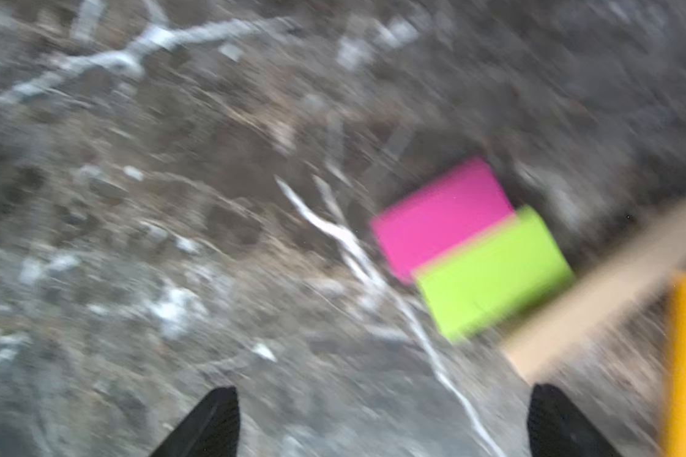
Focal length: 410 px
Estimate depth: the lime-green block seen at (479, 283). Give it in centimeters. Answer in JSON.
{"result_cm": 18.1}
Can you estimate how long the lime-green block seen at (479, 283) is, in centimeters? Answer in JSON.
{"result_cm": 6.1}
